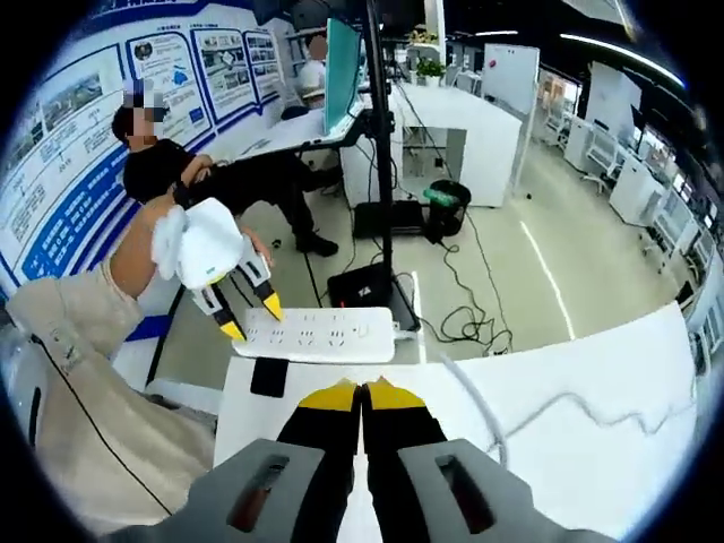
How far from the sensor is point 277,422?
0.233m

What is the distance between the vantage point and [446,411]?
0.227 metres

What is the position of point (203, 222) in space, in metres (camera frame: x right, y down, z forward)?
(-0.129, -0.043, 0.160)

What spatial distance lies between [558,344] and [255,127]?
3.075 metres

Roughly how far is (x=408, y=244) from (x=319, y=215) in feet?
2.353

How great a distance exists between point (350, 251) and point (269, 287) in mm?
1193

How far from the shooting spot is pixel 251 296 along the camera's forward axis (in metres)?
1.306

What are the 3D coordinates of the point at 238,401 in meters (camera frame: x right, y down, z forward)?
(-0.162, 0.166, 0.251)

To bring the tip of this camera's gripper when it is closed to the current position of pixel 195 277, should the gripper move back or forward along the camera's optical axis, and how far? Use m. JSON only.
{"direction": "forward", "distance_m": 0.032}

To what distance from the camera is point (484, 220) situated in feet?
5.015

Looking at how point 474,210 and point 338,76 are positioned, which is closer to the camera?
point 338,76

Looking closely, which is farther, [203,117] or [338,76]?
[203,117]

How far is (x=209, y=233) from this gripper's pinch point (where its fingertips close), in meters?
0.165

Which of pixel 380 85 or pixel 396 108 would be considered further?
pixel 396 108

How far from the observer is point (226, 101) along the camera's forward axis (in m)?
1.568

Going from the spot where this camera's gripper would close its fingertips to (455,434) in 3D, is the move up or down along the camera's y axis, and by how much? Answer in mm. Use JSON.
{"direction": "down", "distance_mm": 123}

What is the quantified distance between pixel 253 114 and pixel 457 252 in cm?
265.0

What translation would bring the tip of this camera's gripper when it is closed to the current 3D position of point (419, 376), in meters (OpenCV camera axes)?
(0.057, 0.065, 0.131)

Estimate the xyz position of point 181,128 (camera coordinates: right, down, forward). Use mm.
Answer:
(-1327, -1081, 1122)

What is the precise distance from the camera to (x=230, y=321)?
0.259m

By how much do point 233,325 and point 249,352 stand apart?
0.162ft

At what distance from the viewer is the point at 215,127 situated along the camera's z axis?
4.997 ft

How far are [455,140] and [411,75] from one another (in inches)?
53.58

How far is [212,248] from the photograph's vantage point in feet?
0.536

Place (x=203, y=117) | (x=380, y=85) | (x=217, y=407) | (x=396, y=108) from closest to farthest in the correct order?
(x=217, y=407)
(x=380, y=85)
(x=396, y=108)
(x=203, y=117)

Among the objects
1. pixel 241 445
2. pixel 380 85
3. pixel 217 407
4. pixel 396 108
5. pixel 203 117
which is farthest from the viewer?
pixel 203 117

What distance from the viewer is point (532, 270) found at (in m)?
1.205
